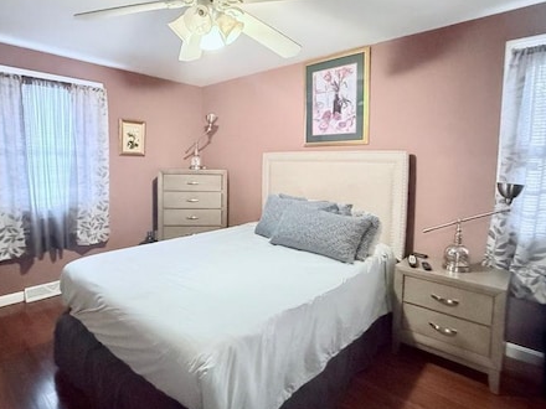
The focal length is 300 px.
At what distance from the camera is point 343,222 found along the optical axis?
2.07m

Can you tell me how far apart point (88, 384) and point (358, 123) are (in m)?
2.57

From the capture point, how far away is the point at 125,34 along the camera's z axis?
7.33 feet

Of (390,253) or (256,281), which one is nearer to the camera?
(256,281)

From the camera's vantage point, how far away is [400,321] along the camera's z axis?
2110 millimetres

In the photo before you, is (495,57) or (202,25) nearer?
(202,25)

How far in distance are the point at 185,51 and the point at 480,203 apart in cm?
222

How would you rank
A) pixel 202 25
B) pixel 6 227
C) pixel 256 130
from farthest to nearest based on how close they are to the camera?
pixel 256 130 → pixel 6 227 → pixel 202 25

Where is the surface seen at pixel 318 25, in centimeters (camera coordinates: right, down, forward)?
(33, -133, 216)

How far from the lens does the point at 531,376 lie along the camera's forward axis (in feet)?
6.56

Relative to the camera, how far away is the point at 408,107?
93.4 inches

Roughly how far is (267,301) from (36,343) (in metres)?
1.89

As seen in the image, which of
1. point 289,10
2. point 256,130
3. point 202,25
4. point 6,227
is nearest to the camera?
point 202,25

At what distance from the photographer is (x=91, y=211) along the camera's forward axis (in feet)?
9.67

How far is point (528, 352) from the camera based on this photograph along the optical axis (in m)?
2.10

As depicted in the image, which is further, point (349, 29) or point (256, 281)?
point (349, 29)

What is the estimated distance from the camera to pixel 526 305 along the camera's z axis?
6.82 ft

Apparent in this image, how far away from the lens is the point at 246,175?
11.6 ft

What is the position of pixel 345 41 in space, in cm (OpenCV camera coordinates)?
(59, -136, 245)

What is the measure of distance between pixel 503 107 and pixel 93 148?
3394 mm

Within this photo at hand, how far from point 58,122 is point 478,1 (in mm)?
3377

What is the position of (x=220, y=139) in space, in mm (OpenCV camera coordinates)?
(-678, -842, 3749)

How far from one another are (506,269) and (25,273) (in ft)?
12.6
